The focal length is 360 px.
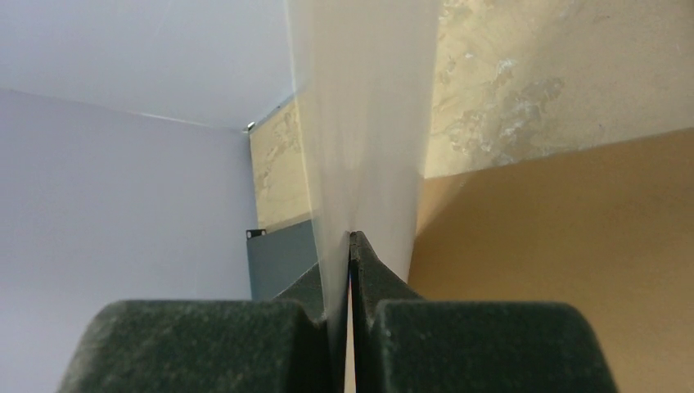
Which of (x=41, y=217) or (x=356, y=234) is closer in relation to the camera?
(x=356, y=234)

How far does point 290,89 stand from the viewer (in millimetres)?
688

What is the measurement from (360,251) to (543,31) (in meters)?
0.345

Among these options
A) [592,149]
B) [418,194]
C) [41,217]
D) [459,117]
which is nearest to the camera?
[592,149]

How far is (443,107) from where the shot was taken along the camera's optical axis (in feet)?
1.393

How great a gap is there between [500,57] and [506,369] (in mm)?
409

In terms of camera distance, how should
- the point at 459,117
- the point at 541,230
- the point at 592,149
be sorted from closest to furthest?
1. the point at 592,149
2. the point at 541,230
3. the point at 459,117

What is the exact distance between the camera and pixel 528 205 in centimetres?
34.9

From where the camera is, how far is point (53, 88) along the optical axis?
58.7cm

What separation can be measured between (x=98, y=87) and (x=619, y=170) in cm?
74.6

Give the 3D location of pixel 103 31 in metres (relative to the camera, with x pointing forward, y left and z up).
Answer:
(0.483, 0.344, 0.235)

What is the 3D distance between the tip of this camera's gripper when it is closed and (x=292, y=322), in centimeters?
11.4

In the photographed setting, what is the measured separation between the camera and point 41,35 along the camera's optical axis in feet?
1.559

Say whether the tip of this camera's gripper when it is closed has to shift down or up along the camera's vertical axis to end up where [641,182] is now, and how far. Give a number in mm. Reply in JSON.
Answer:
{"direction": "up", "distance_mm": 32}

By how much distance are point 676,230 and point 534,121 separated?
0.146 meters

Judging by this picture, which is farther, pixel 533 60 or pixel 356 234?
pixel 533 60

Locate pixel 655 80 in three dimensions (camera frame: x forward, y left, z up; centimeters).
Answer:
(28.1, -24.2, 9.7)

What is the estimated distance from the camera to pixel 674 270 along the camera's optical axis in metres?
0.270

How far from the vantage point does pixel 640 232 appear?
0.285 m

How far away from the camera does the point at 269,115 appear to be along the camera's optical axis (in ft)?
2.403

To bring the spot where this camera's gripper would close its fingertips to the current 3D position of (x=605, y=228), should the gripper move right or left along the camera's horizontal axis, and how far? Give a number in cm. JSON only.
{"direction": "right", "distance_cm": 21.8}

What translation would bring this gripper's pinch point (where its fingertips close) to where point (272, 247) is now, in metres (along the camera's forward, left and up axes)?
(0.472, 0.139, -0.064)

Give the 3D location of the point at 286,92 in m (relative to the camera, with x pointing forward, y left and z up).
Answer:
(0.698, 0.133, 0.215)

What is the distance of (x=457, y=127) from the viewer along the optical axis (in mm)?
410

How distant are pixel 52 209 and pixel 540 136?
0.712m

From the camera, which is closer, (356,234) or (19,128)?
(356,234)

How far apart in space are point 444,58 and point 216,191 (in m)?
0.548
